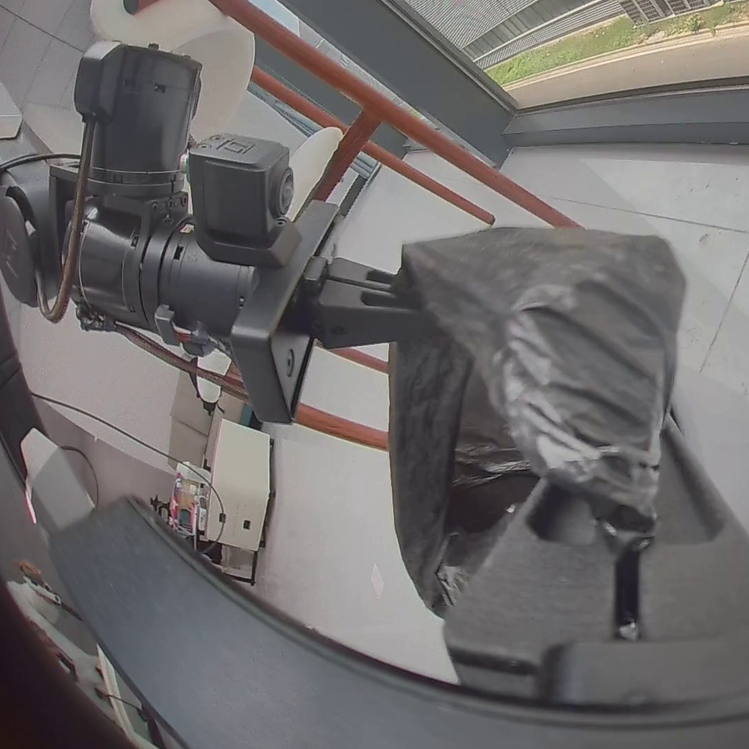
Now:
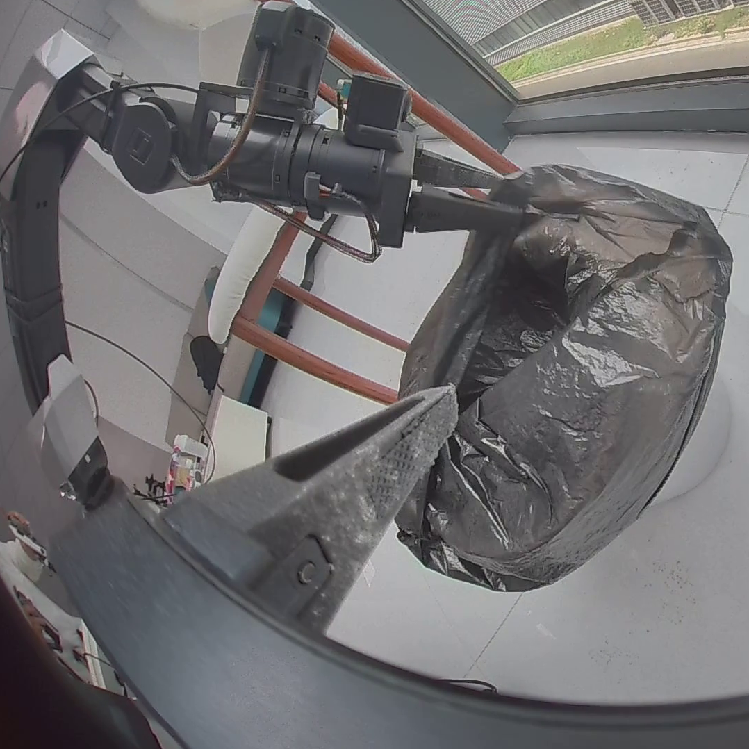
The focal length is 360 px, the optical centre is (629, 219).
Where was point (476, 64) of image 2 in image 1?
[468, 70]
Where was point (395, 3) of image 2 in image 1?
[381, 11]
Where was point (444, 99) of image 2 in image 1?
[436, 111]
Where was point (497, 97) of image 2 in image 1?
[493, 106]
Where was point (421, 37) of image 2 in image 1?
[409, 47]
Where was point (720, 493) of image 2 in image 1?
out of view
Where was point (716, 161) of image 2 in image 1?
[740, 177]
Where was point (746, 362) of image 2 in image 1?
out of view
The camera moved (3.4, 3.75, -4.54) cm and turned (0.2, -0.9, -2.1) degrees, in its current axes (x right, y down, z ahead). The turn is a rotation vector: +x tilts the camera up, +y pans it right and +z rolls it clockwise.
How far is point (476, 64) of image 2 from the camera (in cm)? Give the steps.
Match in image 1: (468, 70)
Lens distortion: too large to triangulate
Depth ≈ 93.2 cm
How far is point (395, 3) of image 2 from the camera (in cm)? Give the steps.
Match in image 1: (381, 11)
Lens distortion: too large to triangulate
Depth ≈ 74.4 cm
